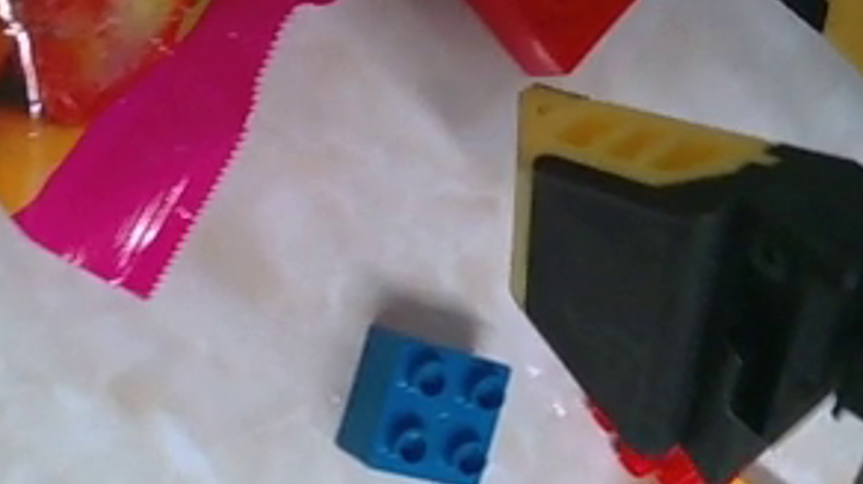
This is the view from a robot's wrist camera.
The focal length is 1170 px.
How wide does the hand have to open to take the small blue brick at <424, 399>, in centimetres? 3.6cm
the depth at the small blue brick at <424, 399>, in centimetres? 27.4cm
